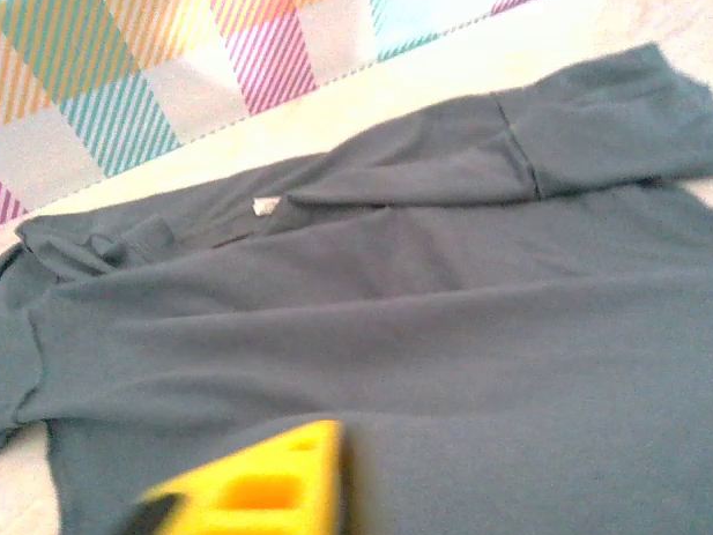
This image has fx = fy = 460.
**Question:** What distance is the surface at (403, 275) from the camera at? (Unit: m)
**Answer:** 0.319 m.

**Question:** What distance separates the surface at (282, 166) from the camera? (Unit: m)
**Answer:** 0.423 m.

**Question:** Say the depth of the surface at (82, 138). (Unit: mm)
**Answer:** 459 mm.

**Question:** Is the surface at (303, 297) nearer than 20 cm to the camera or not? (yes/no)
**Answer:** No.

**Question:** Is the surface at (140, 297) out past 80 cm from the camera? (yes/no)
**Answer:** No.

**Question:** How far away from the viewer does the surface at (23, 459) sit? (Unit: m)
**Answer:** 0.273 m.

